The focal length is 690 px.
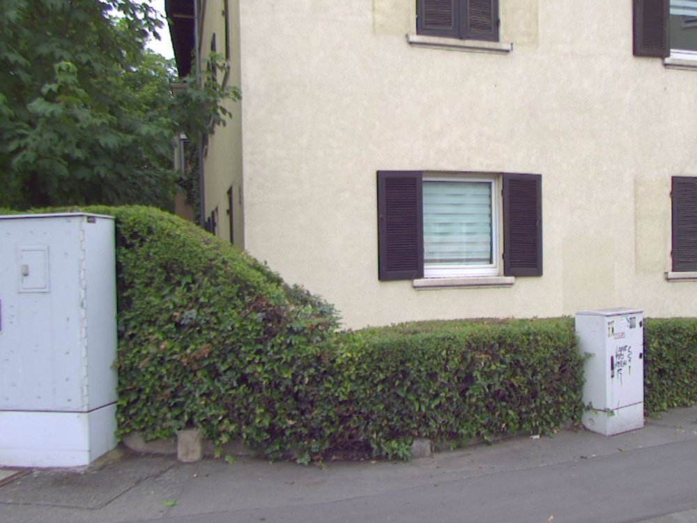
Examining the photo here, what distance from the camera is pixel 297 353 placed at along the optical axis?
15.8ft

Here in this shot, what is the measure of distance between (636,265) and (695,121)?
7.25 ft

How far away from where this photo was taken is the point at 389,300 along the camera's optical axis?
8.55 m

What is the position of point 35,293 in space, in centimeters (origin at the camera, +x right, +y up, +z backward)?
(-215, -21, -490)

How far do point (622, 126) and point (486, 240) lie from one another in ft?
8.12

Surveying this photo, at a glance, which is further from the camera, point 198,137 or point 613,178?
point 613,178

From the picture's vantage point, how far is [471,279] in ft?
28.9

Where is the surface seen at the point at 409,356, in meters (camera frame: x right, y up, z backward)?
(0.44, -0.66, -4.95)

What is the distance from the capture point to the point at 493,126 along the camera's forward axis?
888cm

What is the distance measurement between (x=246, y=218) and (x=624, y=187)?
17.1 ft

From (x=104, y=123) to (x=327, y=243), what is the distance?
9.18 feet

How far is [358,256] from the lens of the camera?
845 cm

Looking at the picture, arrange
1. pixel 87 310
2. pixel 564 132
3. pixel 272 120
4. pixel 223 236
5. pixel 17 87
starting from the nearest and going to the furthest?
pixel 87 310 < pixel 223 236 < pixel 17 87 < pixel 272 120 < pixel 564 132

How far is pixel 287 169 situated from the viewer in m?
8.26

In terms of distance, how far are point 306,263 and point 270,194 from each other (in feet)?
2.93

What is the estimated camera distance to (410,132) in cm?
864

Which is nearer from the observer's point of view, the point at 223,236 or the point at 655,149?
the point at 223,236

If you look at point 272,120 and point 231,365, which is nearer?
point 231,365

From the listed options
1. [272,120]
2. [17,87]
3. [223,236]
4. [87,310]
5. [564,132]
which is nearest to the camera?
[87,310]

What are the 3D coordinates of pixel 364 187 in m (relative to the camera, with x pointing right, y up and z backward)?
(0.20, 0.87, -8.48)

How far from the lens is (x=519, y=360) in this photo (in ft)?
18.0

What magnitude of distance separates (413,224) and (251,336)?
4.16 metres

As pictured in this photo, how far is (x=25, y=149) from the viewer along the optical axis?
5.63m
